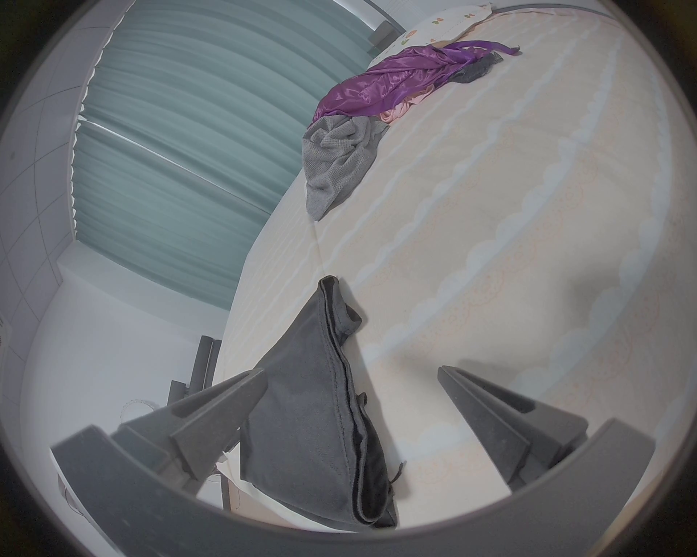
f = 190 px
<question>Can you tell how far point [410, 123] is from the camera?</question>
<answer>In this image, the depth of point [410, 123] is roughly 250 mm.</answer>
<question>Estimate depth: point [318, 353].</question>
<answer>Measured from the camera, point [318, 353] is 174 mm away.</answer>
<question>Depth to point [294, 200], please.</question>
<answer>The depth of point [294, 200] is 734 mm.</answer>
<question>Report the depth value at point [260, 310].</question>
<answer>Point [260, 310] appears at a camera distance of 461 mm.</answer>
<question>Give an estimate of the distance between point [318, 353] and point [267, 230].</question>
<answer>The actual distance between point [318, 353] and point [267, 230] is close to 1037 mm.</answer>
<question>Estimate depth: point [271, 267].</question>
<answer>Point [271, 267] lies at roughly 546 mm from the camera.</answer>
